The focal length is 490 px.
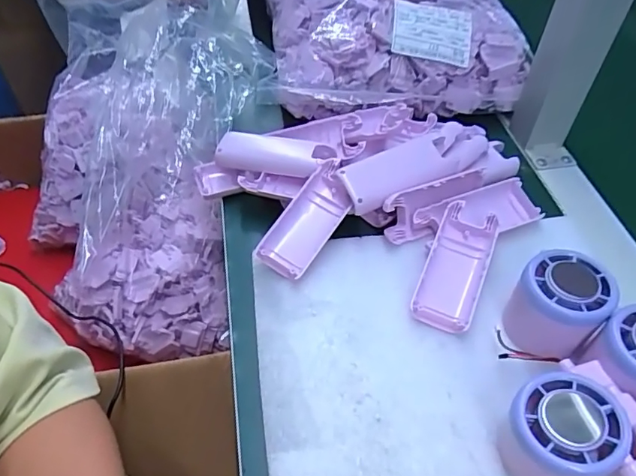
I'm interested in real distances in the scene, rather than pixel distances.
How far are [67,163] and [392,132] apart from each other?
397 mm

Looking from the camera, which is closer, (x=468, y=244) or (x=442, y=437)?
(x=442, y=437)

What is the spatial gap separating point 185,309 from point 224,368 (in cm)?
8.4

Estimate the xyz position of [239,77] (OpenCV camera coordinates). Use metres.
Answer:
(-0.085, -0.169, 0.531)

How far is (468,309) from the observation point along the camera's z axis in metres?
0.355

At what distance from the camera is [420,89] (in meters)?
0.497

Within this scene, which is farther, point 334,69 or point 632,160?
point 632,160

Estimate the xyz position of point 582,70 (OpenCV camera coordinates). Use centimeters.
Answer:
(22.8, -14.4, 45.0)

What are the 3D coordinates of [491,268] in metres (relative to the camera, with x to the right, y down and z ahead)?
(0.130, 0.024, 0.375)

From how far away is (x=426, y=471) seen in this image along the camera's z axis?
29.1 cm

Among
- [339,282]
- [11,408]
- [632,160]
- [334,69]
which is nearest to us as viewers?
[11,408]

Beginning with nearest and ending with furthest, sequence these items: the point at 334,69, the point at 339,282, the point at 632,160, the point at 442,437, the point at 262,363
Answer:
the point at 442,437 < the point at 262,363 < the point at 339,282 < the point at 334,69 < the point at 632,160

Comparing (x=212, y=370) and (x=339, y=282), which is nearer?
(x=339, y=282)

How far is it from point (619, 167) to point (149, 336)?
0.679 m

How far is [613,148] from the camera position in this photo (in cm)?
71.9

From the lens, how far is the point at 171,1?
0.638 m

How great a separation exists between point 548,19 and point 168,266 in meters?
0.420

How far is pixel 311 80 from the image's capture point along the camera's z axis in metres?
0.474

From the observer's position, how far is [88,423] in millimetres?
273

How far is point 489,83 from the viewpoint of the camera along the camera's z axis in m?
0.506

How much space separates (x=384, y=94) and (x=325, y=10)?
11.0 centimetres

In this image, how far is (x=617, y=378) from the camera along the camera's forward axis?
0.293 metres

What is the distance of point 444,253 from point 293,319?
0.127m
